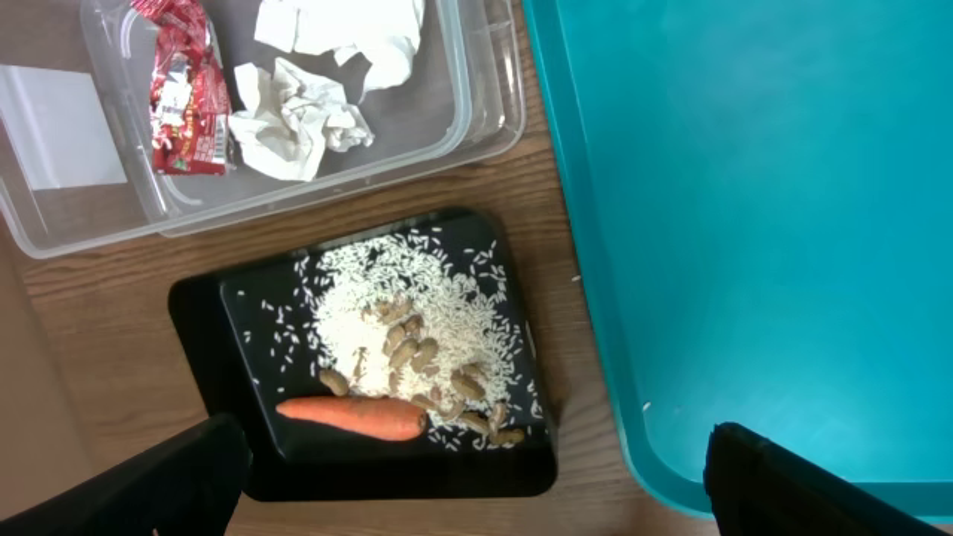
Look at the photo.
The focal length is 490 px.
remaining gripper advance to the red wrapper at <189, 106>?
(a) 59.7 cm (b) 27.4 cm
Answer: b
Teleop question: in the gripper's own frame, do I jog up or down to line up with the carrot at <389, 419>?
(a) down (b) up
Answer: a
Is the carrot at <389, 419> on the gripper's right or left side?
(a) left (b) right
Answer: a
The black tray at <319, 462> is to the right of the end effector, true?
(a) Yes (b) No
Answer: b
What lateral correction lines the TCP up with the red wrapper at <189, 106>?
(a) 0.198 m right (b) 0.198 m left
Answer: b
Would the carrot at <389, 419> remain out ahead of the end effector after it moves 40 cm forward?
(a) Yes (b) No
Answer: b
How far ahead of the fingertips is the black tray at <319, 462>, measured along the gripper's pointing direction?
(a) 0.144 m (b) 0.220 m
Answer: b
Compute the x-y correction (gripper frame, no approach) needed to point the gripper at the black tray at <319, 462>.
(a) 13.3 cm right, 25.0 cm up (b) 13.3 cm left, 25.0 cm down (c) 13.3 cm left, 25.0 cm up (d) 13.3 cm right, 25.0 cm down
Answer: b
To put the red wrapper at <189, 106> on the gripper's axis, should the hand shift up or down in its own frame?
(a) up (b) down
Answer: a
